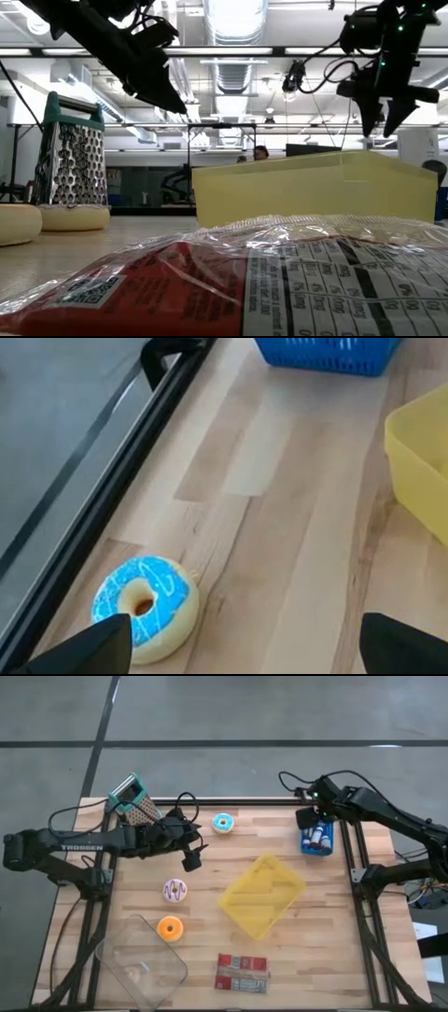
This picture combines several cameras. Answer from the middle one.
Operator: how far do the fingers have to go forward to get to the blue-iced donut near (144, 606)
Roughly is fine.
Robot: ~19 cm
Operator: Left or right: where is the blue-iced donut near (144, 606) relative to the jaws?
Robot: Left
